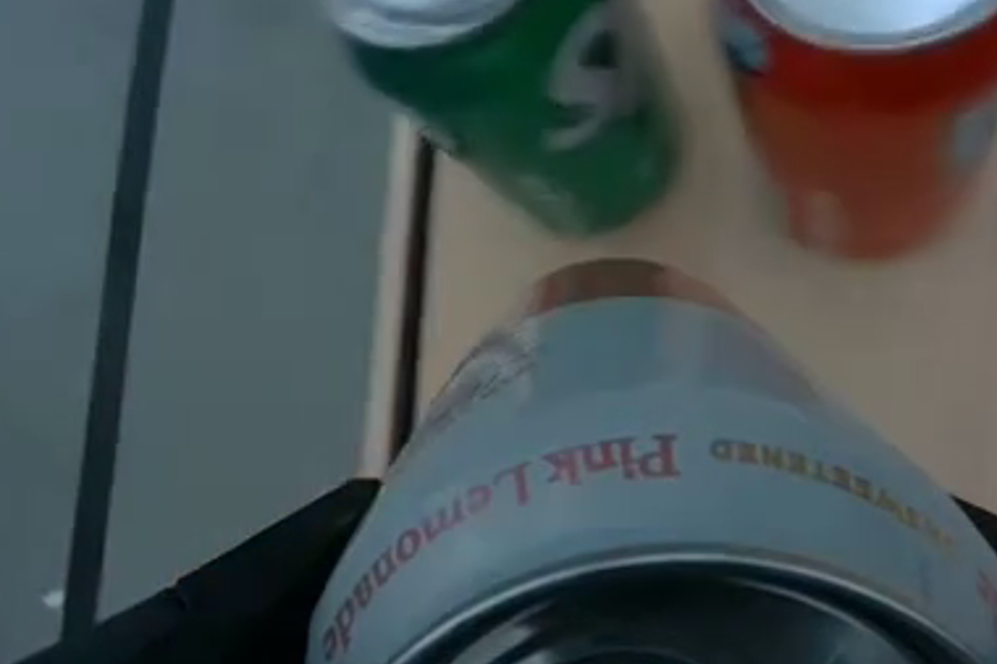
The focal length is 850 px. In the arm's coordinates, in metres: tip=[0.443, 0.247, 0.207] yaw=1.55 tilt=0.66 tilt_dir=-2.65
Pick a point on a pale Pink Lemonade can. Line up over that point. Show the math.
Pale Pink Lemonade can: at (675, 557)
Where the gripper would land: (640, 526)
Gap right in the picture ≈ 0.017 m
Gap up in the picture ≈ -0.005 m
Picture right, in the arm's axes = (cos(yaw), sin(yaw)) = (cos(1.55), sin(1.55)) = (0.021, 1.000)
Picture up, in the arm's axes = (-sin(yaw), cos(yaw)) = (-1.000, 0.021)
Move = gap right × picture right + gap up × picture up = 0.017 × (0.021, 1.000) + (-0.005) × (-1.000, 0.021) = (0.005, 0.017) m
Target = tip + move = (0.443, 0.247) + (0.005, 0.017) = (0.448, 0.264) m
Distance to move = √(0.005² + 0.017²) = 0.018 m
Lined up before moving (within 0.02 m)? 0.018 < 0.02, so yes
